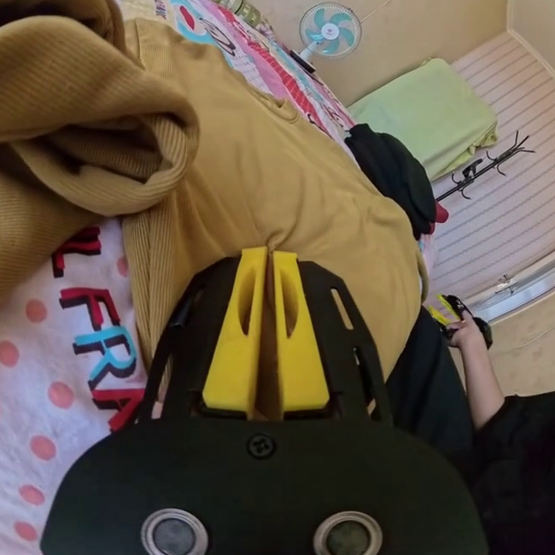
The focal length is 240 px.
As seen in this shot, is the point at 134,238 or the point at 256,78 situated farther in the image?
the point at 256,78

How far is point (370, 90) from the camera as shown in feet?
6.88

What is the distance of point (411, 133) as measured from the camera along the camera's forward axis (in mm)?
1996

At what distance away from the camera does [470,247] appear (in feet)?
7.52

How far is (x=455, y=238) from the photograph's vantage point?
2385 mm

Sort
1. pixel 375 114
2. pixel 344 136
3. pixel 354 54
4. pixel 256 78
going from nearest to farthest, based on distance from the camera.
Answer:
pixel 256 78, pixel 344 136, pixel 354 54, pixel 375 114

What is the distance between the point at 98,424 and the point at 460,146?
2995mm

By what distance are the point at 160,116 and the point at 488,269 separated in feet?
10.87

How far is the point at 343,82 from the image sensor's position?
1.90m

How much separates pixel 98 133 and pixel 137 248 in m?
0.06

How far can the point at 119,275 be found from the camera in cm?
10.1

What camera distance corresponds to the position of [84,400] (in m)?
0.07

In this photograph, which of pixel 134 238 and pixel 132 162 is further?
pixel 134 238

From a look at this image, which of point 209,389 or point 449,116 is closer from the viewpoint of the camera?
point 209,389

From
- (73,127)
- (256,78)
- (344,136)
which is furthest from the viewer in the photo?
(344,136)

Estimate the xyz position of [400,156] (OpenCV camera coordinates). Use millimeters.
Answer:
(439, -420, 725)

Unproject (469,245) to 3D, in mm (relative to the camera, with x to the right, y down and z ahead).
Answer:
(2261, -332, 2300)

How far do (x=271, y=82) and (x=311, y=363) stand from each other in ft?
2.29

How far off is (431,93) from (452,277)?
2.14 metres

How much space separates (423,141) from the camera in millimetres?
1953

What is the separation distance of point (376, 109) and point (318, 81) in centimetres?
117.5

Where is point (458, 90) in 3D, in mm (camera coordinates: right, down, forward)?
(1996, -1968, 1662)

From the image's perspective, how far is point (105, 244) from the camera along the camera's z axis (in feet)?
0.33
